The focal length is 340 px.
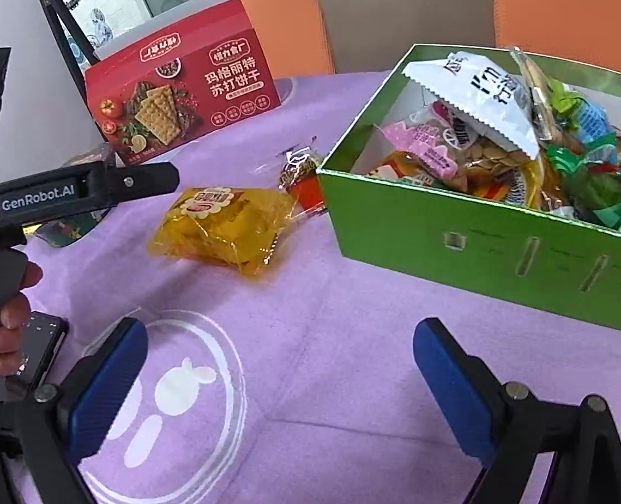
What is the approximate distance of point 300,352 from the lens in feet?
0.578

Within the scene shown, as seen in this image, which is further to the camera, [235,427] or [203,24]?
[203,24]

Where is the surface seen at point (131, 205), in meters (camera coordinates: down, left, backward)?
(-0.049, 0.195, -0.327)

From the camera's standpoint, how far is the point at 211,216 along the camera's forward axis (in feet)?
0.660

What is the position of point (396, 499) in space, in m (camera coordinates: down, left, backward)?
(0.109, -0.041, -0.114)

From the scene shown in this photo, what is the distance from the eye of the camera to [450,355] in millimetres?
92

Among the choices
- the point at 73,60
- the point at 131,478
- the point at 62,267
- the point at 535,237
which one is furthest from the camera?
the point at 73,60

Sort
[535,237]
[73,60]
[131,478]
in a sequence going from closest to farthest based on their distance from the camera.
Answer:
[535,237] < [131,478] < [73,60]

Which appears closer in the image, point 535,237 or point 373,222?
point 535,237

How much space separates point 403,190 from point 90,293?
0.266 metres

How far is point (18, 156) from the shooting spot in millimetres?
439

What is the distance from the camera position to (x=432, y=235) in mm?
155

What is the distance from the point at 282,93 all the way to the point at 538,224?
0.384 metres

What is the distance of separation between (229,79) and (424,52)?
222mm

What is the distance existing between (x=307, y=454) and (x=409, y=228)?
119mm

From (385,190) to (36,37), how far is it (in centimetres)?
72.2

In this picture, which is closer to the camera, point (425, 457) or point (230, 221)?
point (425, 457)

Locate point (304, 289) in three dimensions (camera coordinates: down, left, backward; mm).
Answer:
(23, 4, -203)

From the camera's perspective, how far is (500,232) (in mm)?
129

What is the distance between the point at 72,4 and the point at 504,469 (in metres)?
2.230

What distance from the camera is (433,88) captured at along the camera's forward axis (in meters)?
0.144

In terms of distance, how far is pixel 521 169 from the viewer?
0.166 m

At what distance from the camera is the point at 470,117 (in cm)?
14.6
